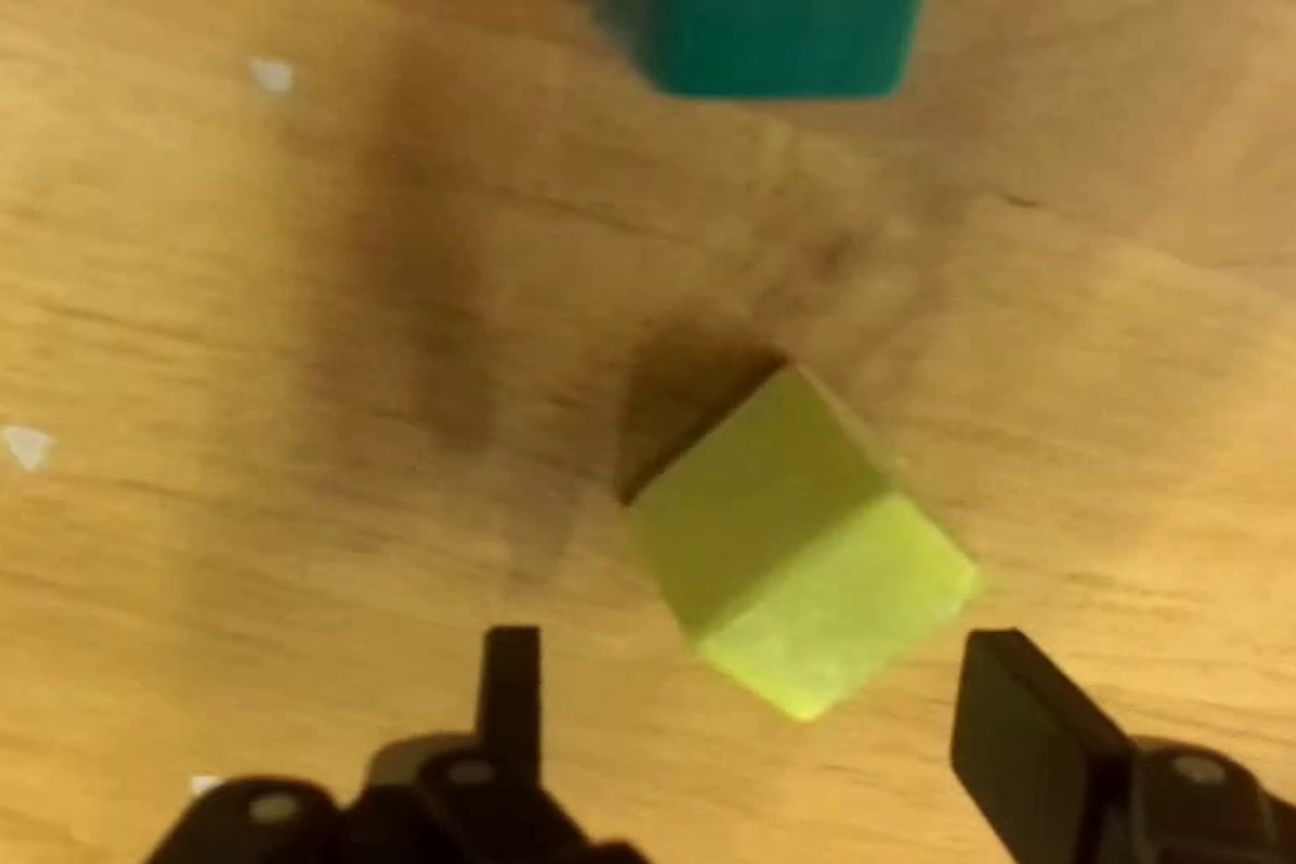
Give me the depth of the warm yellow cube. In centimetres, please. Digits only. Answer: 15.5
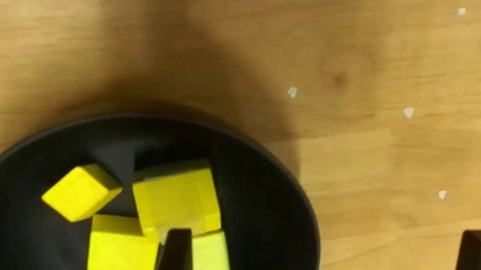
Give me the depth of the golden-yellow cube @ x=210, y=266. In centimetres, please. Digits only. Answer: 27.2
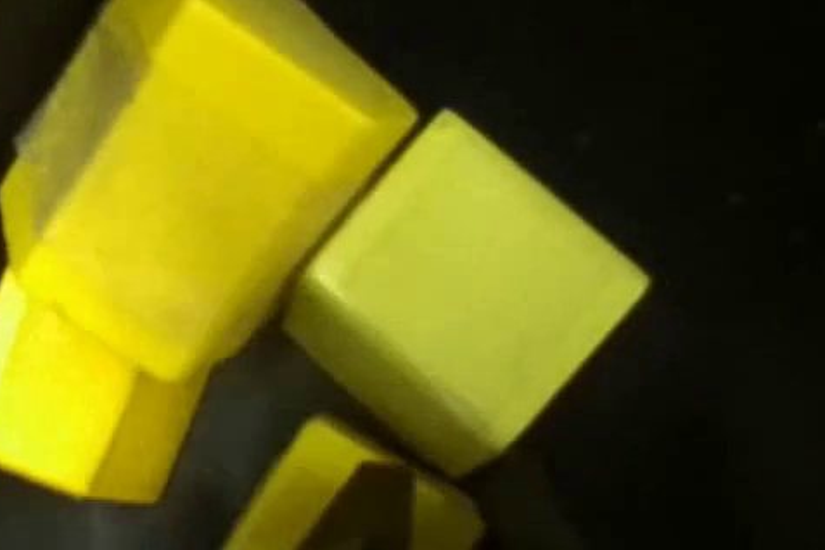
Give me the depth of the big yellow block @ x=203, y=144. In centimetres, please. Digits only. Answer: 13.8
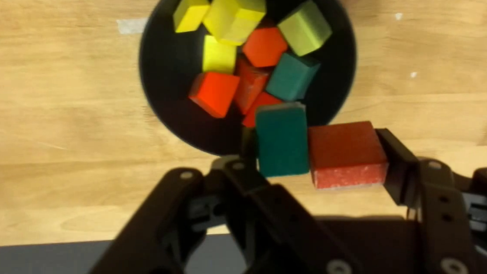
Give me the depth of the black bowl. In centimetres, please. Digits only. Answer: 27.5
